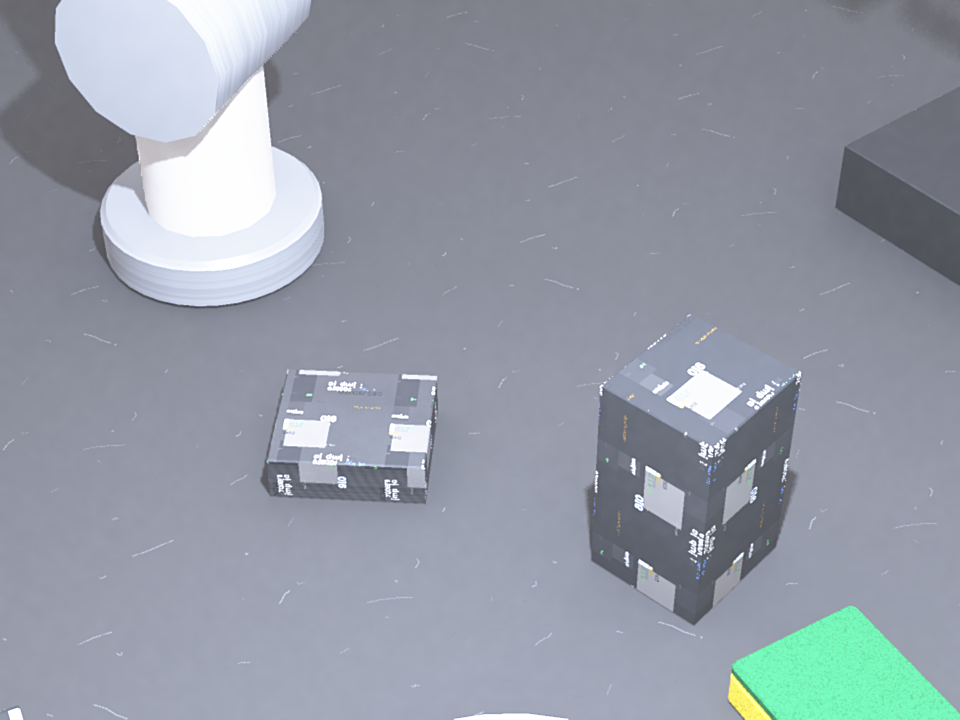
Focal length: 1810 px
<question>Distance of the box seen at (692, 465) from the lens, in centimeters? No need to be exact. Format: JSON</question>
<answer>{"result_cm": 85}</answer>
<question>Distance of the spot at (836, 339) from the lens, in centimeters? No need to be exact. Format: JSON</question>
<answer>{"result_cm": 108}</answer>
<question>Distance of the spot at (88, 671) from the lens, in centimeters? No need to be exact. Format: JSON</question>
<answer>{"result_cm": 89}</answer>
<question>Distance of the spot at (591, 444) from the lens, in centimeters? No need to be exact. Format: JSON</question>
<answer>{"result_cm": 101}</answer>
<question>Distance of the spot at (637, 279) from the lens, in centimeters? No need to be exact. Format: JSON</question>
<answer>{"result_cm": 112}</answer>
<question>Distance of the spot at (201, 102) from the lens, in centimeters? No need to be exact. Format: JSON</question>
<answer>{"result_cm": 100}</answer>
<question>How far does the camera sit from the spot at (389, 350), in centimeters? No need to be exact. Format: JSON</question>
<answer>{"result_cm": 107}</answer>
